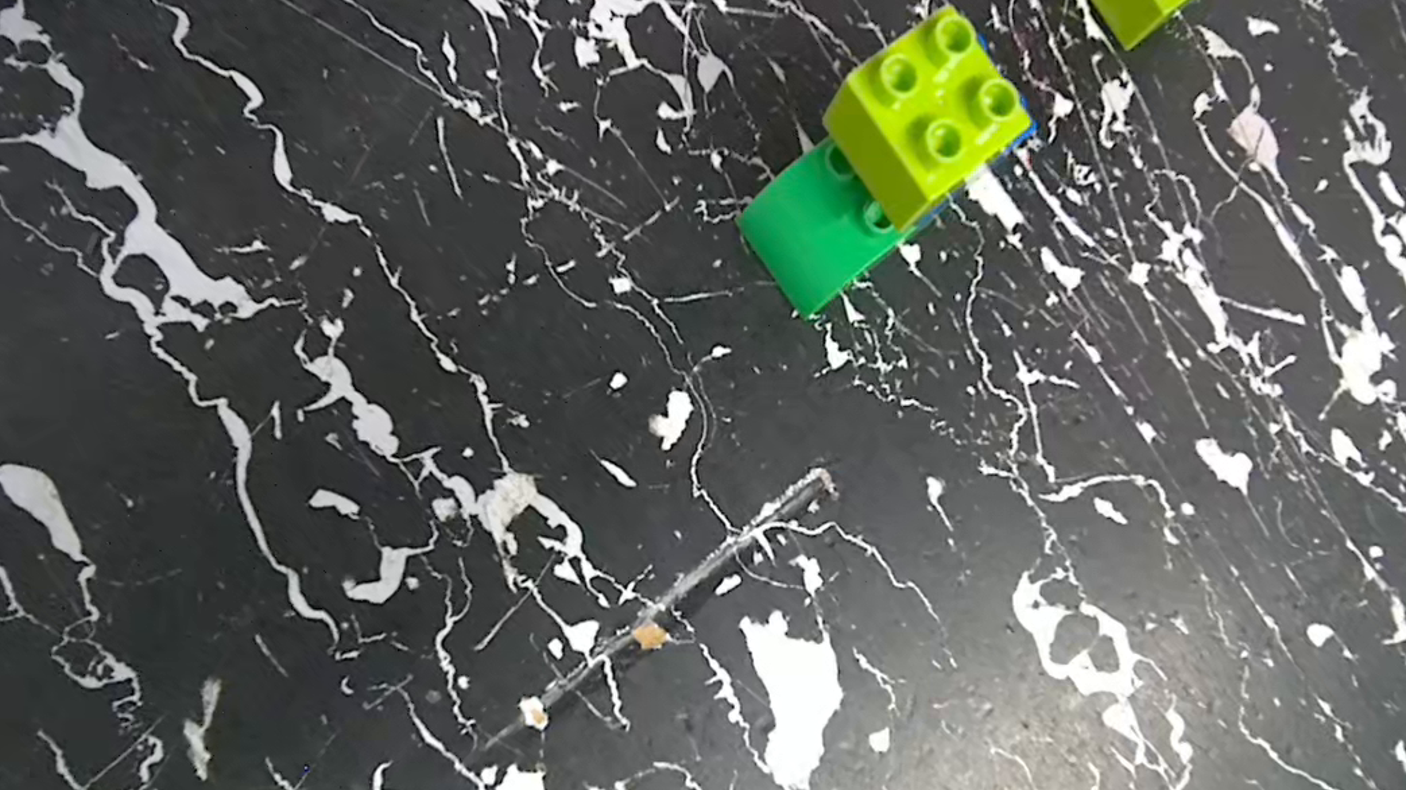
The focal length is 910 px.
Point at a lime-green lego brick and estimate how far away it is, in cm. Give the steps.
Location: (924, 117)
Edges: (855, 168), (995, 67)
Span in pixels = sqrt((995 - 855)^2 + (168 - 67)^2) = 173 px
True span: about 3.6 cm
Depth = focal length * true span / span in pixels = 910 * 3.6 / 173 = 18.9 cm
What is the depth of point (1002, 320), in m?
0.258
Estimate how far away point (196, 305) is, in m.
0.219
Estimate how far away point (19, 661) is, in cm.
20.4
